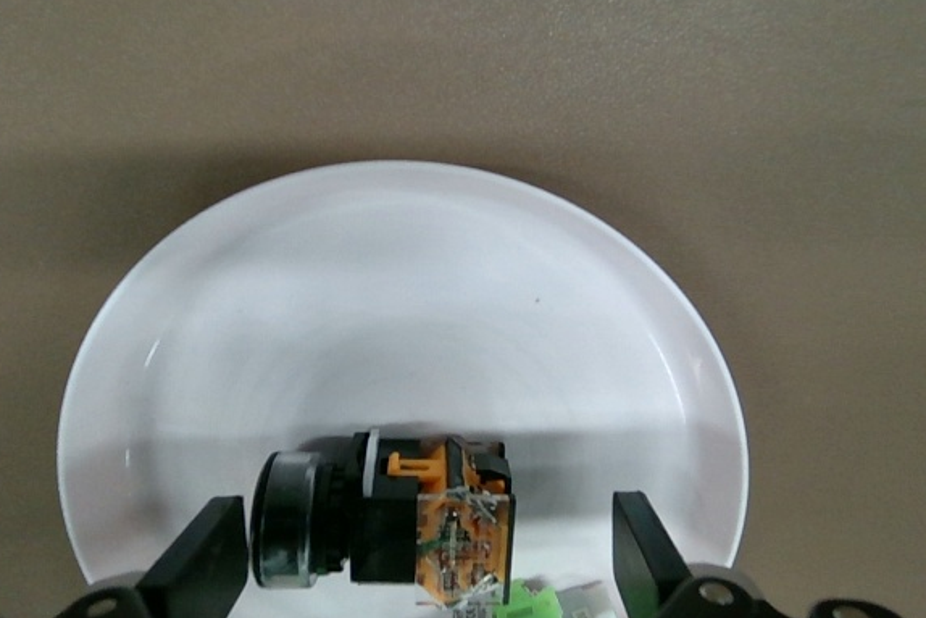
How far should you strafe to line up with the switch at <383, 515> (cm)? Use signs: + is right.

-1.0

